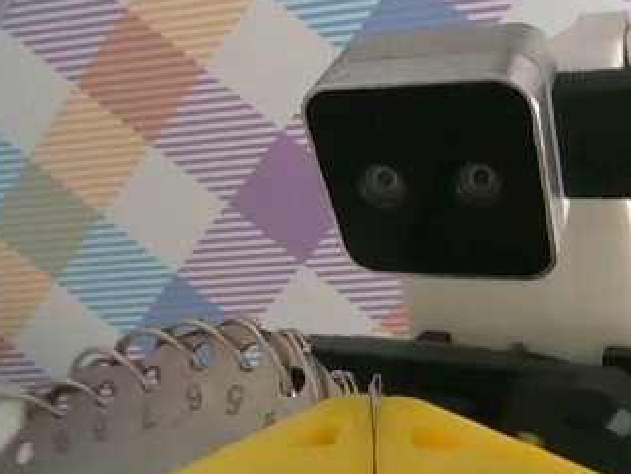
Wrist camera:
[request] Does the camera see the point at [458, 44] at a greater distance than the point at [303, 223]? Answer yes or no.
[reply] No
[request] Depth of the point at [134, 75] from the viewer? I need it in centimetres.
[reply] Approximately 69.2 centimeters
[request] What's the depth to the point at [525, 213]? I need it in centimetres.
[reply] Approximately 13.7 centimeters
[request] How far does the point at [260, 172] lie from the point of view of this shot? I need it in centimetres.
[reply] Approximately 69.6 centimeters
